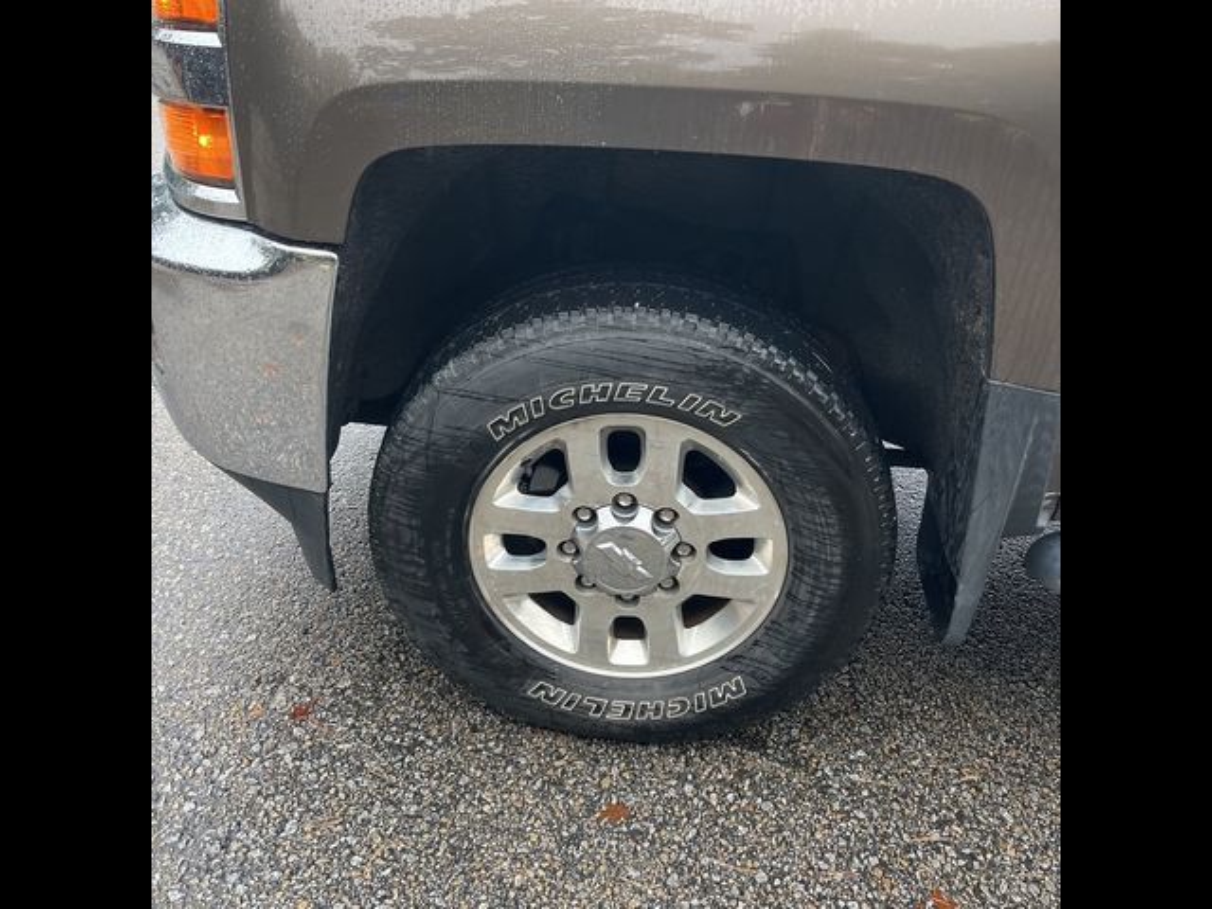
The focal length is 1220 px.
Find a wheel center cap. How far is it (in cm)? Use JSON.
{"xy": [625, 555], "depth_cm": 188.0}
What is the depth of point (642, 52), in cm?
152.9
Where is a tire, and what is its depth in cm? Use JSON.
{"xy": [699, 398], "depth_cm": 177.8}
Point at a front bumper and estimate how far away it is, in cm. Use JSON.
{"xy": [247, 356], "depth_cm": 177.7}
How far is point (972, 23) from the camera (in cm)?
148.2
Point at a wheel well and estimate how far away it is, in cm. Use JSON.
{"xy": [694, 226], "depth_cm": 200.9}
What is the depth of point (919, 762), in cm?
202.3
